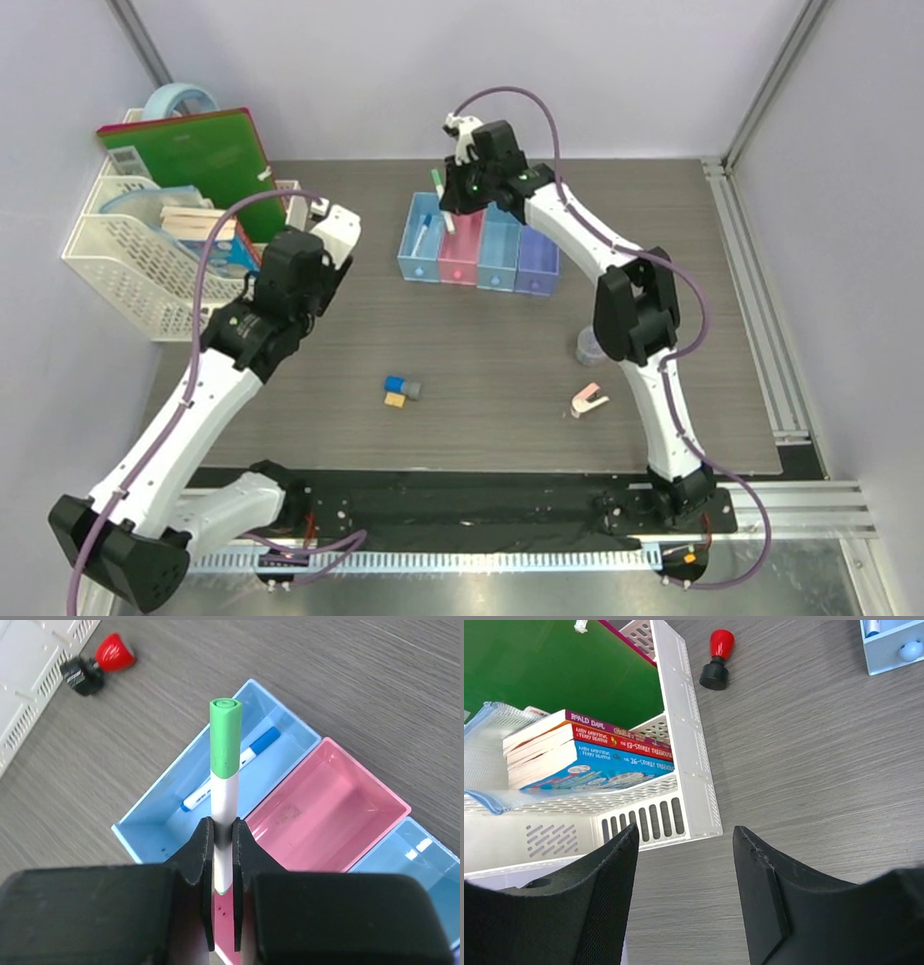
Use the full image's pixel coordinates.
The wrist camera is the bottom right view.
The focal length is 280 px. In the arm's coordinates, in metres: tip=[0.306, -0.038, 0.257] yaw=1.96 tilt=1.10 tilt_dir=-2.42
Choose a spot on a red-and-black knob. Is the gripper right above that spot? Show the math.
Red-and-black knob: pixel (717, 655)
Spot straight below the gripper: (792, 829)
Error right in the image ≈ -0.085 m
Error up in the image ≈ 0.243 m
Image right, in the arm's axes = (cos(yaw), sin(yaw)) = (cos(1.96), sin(1.96)) = (-0.379, 0.925)
Image up, in the arm's axes = (-sin(yaw), cos(yaw)) = (-0.925, -0.379)
Move = error right · image right + error up · image up = -0.085 · (-0.379, 0.925) + 0.243 · (-0.925, -0.379) = (-0.193, -0.171) m
Target = tip + move = (0.306, -0.038) + (-0.193, -0.171) = (0.113, -0.209) m
Length of the move = √((-0.193)² + (-0.171)²) = 0.258 m
Lined up (within 0.02 m)? 0.258 ≥ 0.02, so no
